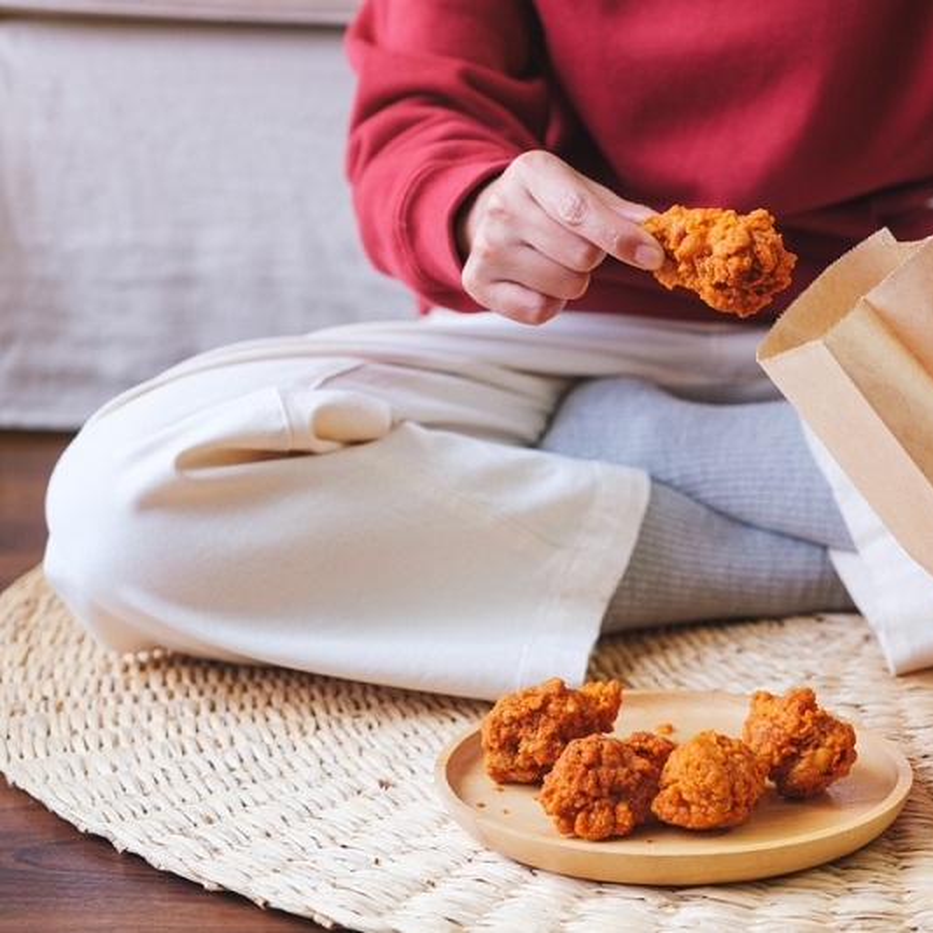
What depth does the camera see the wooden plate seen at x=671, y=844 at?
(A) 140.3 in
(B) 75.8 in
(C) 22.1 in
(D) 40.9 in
D
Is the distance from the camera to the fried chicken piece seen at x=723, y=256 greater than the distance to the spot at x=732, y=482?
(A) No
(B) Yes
A
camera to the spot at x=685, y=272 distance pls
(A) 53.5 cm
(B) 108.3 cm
B
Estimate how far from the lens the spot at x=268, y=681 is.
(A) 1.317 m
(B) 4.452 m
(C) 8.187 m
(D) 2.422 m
A
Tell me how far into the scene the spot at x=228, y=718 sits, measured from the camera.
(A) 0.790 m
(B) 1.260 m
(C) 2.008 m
B
